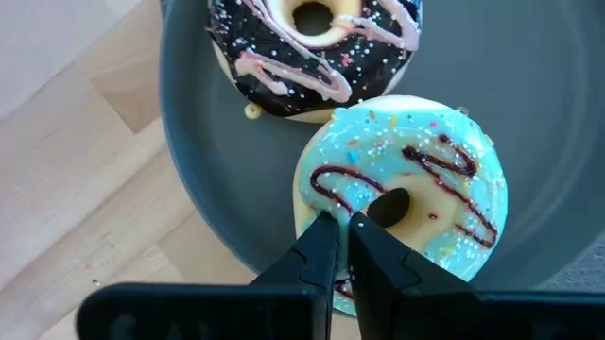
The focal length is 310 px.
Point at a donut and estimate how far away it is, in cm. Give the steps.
Pixel: (301, 75)
Endpoints: (218, 61), (409, 61)
Apparent size = 409 - 218 = 191 px
Real size ≈ 7.0 cm
Distance from the camera = focal length * real size / apparent size = 310 * 7.0 / 191 = 11.4 cm
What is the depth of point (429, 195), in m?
0.105
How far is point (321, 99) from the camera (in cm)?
10.9
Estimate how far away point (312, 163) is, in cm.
9.9
